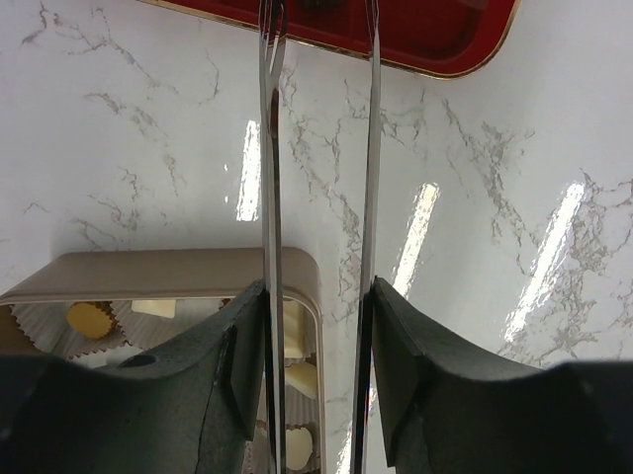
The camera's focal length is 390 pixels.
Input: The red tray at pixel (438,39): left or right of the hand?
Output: right
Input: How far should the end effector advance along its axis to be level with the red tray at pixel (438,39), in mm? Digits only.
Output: 136
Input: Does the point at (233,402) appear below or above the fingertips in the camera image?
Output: below
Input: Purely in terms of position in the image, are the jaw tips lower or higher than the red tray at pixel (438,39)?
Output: lower
